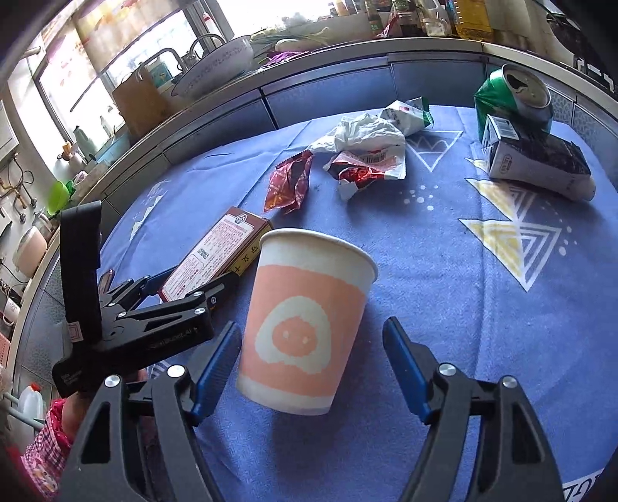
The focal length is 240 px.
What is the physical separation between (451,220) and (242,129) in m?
0.658

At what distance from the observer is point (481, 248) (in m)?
0.142

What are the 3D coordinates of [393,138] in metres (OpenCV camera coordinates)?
(0.082, -0.125, 0.204)

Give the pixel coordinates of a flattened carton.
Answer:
[540,162]

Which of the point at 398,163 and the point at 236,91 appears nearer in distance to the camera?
the point at 398,163

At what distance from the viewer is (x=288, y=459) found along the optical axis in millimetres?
111

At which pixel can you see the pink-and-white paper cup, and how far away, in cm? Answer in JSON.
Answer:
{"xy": [305, 327], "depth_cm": 10.1}

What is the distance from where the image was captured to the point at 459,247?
15.1cm

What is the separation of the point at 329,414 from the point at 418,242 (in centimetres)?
13.6

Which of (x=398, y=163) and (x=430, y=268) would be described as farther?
(x=398, y=163)

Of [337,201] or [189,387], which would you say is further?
[337,201]

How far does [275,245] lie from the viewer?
11.4cm

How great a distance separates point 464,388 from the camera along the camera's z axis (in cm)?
6.0

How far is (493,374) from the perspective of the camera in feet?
0.318

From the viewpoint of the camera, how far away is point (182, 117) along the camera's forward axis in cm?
53.7

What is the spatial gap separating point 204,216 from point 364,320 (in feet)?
0.851

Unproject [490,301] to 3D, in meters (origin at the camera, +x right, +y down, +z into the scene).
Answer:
(0.117, 0.025, 0.121)

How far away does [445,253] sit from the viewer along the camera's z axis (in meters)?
0.152

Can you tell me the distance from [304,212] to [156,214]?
34.4 centimetres

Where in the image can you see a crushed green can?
(513, 95)
